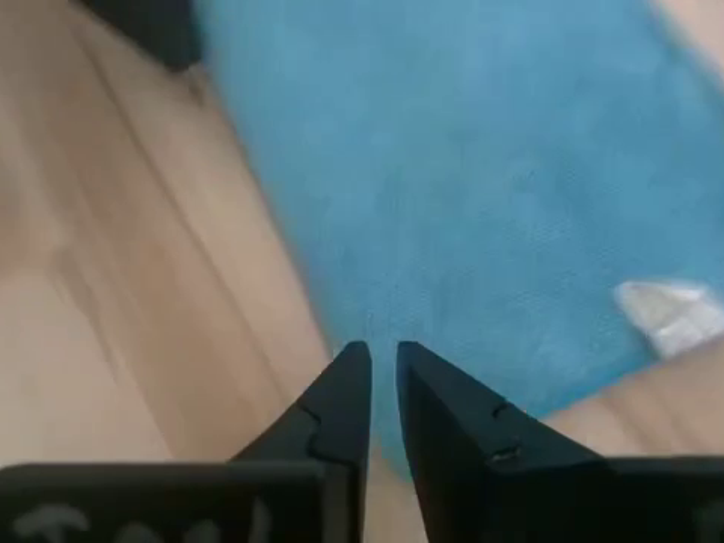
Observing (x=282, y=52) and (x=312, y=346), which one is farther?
(x=282, y=52)

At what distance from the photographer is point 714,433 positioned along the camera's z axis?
14.0 centimetres

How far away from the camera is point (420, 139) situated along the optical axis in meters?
0.16

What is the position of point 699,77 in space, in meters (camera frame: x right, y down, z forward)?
(0.112, -0.065, 0.169)

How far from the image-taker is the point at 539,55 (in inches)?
6.66

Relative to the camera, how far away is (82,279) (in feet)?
0.47

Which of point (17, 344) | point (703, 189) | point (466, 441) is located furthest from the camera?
point (703, 189)

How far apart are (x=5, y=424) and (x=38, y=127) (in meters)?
0.10

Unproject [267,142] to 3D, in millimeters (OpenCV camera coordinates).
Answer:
(-31, -42, 159)

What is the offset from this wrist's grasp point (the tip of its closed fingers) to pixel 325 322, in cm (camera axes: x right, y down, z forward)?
(-1.5, -0.4, 3.4)

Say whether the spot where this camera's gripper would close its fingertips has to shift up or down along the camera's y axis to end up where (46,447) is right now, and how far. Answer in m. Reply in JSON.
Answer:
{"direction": "down", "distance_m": 0.030}

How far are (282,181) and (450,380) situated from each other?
94 millimetres

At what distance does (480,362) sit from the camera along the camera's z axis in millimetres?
141

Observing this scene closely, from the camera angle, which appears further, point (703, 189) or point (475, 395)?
point (703, 189)

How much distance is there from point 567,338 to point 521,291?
0.02m

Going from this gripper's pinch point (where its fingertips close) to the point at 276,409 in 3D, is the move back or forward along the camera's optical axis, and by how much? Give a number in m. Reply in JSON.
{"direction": "forward", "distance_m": 0.026}

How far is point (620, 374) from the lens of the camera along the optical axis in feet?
0.47

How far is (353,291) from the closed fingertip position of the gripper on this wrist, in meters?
0.04

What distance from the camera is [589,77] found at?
0.17 m

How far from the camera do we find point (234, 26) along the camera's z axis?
171 millimetres

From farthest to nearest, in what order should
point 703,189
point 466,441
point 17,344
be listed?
point 703,189 > point 17,344 > point 466,441

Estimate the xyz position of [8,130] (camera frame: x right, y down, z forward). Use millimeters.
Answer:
(-118, -47, 157)

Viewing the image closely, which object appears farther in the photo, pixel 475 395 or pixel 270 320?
pixel 270 320

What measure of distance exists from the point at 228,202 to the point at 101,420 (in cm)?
7.3

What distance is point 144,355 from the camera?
138mm

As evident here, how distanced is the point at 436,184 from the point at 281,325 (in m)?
0.06

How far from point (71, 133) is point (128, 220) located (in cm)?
3.9
